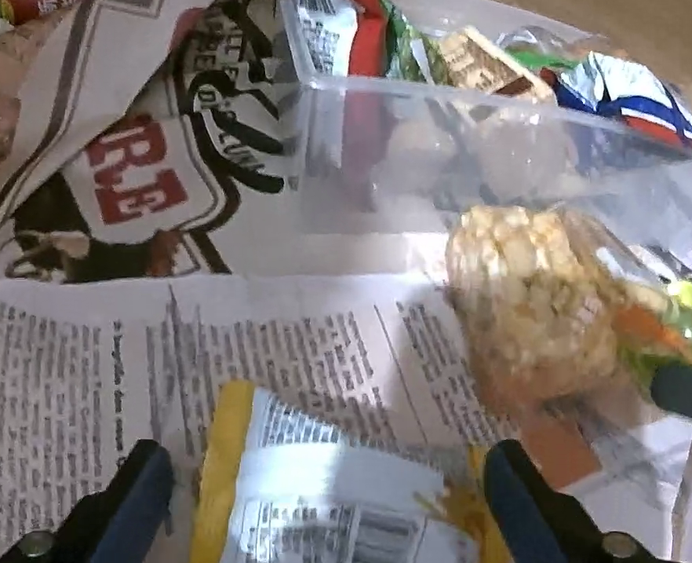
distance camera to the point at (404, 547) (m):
0.092
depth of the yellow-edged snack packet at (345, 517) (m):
0.095
